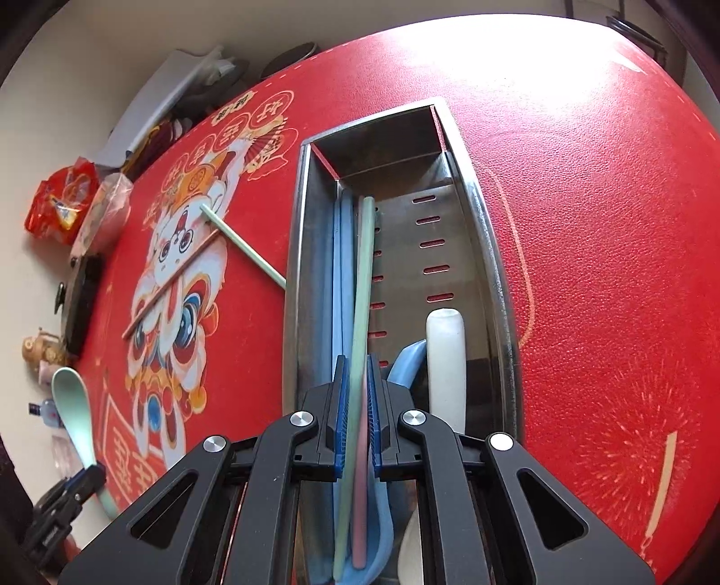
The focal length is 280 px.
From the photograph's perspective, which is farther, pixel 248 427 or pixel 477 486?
pixel 248 427

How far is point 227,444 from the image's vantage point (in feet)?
0.212

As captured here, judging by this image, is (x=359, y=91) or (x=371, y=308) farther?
(x=359, y=91)

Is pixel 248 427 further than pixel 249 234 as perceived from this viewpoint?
No

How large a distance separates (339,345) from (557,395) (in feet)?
0.376

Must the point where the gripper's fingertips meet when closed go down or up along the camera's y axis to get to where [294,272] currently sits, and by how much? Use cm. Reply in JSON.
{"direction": "up", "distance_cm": 4.9}

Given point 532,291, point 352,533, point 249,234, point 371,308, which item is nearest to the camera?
point 352,533

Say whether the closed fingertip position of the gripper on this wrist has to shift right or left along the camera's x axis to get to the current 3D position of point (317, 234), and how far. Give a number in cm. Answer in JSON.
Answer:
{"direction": "left", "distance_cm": 2.2}

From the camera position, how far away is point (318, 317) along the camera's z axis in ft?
0.447

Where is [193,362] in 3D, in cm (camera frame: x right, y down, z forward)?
(-13.7, 5.4, 20.4)

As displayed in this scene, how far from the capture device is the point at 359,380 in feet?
0.411

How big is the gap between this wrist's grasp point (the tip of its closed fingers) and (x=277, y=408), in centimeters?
6.6

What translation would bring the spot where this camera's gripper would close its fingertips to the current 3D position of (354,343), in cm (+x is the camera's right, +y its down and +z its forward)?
(-0.1, -1.5, 0.4)

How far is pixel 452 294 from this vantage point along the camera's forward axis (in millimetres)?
137

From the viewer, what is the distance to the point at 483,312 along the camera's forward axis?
12.8cm

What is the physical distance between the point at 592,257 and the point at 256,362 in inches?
8.55

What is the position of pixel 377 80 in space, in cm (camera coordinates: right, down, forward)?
(2.3, -22.7, 22.3)

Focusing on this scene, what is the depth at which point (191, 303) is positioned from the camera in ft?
0.743

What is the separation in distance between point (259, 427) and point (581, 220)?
0.236 m

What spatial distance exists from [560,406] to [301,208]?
16.8 centimetres

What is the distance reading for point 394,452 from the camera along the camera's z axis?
6.8 centimetres

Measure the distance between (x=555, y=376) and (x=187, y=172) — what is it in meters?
0.478

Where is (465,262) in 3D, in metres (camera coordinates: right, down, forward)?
(0.058, -0.019, 0.139)

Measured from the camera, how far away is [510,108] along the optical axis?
153 mm

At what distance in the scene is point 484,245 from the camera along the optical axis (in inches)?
3.86

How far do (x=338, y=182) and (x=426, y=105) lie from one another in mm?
83

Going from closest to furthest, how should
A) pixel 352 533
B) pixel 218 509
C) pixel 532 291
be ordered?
pixel 218 509 → pixel 352 533 → pixel 532 291
